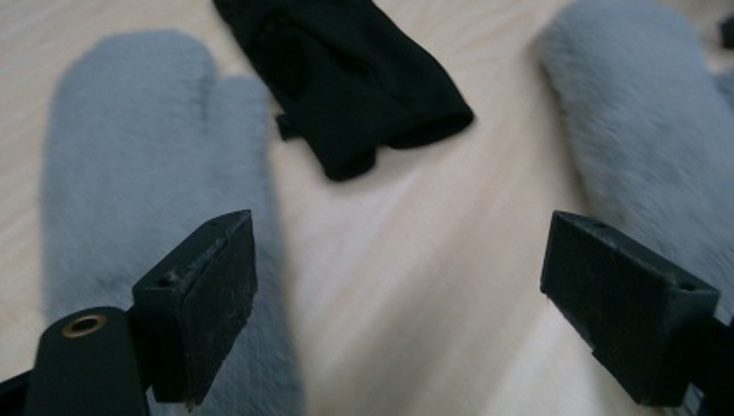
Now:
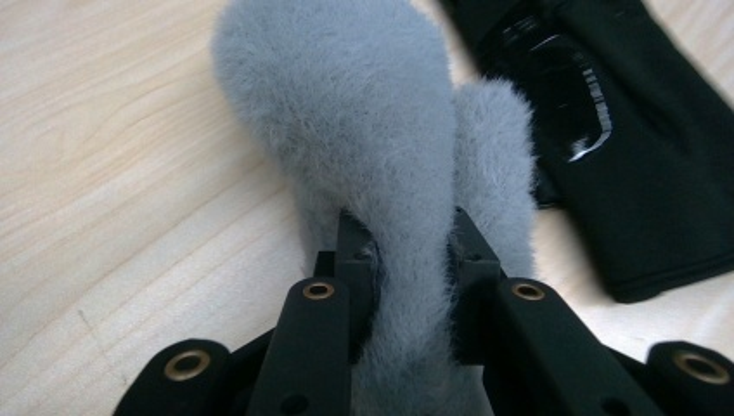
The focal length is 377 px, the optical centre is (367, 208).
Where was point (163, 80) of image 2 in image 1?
[32, 116]
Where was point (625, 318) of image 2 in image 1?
[347, 191]
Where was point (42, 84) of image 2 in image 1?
out of view
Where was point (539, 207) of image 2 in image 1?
[288, 137]
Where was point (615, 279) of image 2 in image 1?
[326, 165]
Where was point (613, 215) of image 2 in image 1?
[320, 126]
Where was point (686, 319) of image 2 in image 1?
[389, 184]
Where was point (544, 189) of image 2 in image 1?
[284, 124]
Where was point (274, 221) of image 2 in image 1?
hidden
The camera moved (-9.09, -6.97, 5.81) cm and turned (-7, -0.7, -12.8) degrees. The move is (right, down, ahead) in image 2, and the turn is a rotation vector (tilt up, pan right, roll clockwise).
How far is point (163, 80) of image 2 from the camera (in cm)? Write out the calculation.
Match in image 1: (32, 116)
Lens distortion: small
Corrected for the turn = (32, 116) rotated by (7, 0.7, 12.8) degrees = (58, -9)
Parallax in x = 58 - 163 = -105 px
Pixels from centre = 58 - 367 = -309 px
Depth = (focal length * move right - pixels from centre * move ahead) / parallax = (377 * (-9.09) - (-309) * 5.81) / (-105) = (-3426.93 - (-1795.29)) / (-105) = -1631.64 / (-105) = 15.5 cm
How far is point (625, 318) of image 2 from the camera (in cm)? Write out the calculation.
Match in image 1: (347, 191)
Lens distortion: small
Corrected for the turn = (347, 191) rotated by (7, 0.7, 12.8) degrees = (361, 141)
Parallax in x = 361 - 625 = -264 px
Pixels from centre = 361 - 367 = -6 px
Depth = (focal length * move right - pixels from centre * move ahead) / parallax = (377 * (-9.09) - (-6) * 5.81) / (-264) = (-3426.93 - (-34.86)) / (-264) = -3392.07 / (-264) = 12.8 cm
